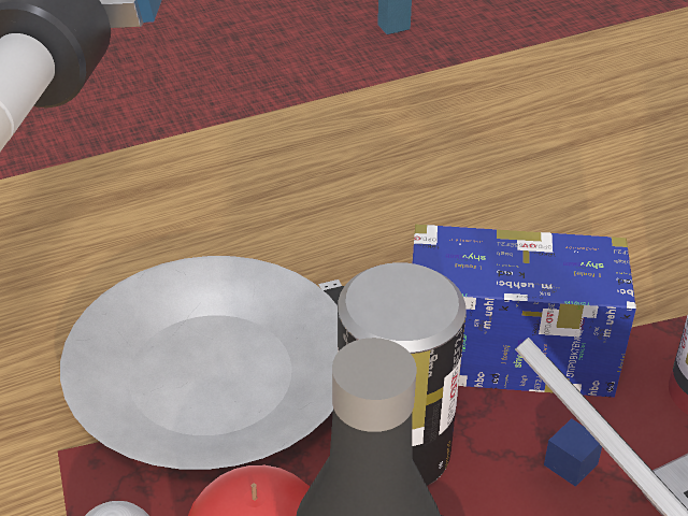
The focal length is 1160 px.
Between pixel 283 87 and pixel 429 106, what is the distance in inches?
65.72

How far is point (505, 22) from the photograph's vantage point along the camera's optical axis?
2800 mm

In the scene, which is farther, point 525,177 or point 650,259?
point 525,177

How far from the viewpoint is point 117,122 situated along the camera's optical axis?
2478 millimetres

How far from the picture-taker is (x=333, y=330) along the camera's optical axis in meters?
0.726

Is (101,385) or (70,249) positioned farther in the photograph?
(70,249)

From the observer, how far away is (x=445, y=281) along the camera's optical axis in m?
0.608

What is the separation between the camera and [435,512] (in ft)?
1.540

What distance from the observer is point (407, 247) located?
814 millimetres

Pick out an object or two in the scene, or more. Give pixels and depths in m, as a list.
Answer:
- plate [203,362]: 0.724 m
- cube [572,453]: 0.650 m
- box [536,303]: 0.664 m

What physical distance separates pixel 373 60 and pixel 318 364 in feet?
6.637

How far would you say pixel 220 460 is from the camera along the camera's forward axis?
647 millimetres

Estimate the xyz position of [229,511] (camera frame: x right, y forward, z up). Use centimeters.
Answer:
(-5.5, 56.4, -12.3)

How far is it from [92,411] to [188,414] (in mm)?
56

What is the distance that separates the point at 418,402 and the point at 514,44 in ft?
7.309

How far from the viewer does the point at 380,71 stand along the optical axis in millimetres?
2633

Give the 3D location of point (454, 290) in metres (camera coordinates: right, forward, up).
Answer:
(0.057, 0.602, -0.017)

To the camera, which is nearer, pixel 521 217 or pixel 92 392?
pixel 92 392
